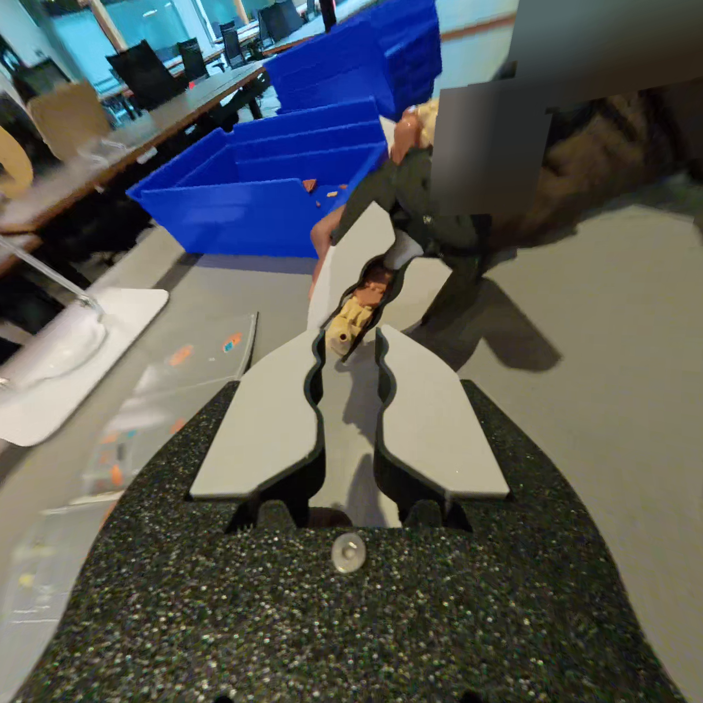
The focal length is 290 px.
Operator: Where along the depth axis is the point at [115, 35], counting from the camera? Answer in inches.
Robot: 178.6 inches
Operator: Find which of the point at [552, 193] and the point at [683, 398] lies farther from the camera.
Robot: the point at [552, 193]
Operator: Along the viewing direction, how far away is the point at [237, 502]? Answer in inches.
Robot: 2.4 inches
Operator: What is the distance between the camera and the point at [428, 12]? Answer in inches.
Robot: 22.2 inches
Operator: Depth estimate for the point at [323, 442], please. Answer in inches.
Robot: 2.9 inches
